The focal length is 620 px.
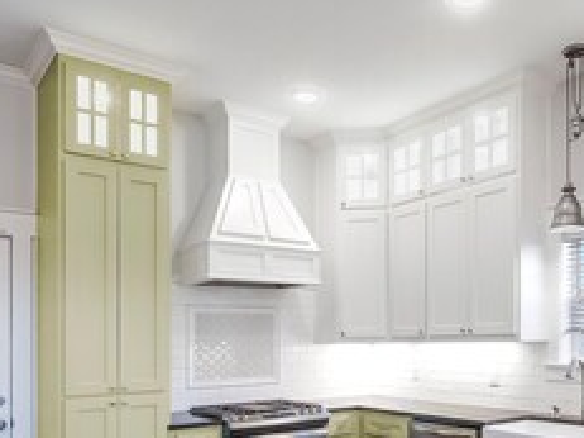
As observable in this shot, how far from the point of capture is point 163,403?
3.74 meters

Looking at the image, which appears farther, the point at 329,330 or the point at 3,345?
the point at 329,330

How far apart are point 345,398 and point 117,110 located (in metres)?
2.72

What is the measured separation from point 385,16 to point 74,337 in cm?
238

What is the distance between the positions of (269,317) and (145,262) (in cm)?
132

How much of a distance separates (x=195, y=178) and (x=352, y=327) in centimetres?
160

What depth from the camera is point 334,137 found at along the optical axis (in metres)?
5.06

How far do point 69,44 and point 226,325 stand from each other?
6.73ft

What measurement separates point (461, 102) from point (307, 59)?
1129mm

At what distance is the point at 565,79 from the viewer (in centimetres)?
392

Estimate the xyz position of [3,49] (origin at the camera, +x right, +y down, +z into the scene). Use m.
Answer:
(-1.54, -0.87, 3.93)

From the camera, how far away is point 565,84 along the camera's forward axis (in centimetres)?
394

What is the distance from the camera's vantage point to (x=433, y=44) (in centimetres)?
364

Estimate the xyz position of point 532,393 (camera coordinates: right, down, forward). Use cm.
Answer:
(161, 117, 384)

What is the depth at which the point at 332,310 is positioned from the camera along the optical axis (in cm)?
496

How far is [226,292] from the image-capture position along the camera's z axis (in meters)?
4.69

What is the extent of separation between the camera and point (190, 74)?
4.16 m

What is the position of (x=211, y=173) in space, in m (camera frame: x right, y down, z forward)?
(-0.54, -0.27, 4.73)

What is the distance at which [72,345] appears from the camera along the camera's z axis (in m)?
3.55
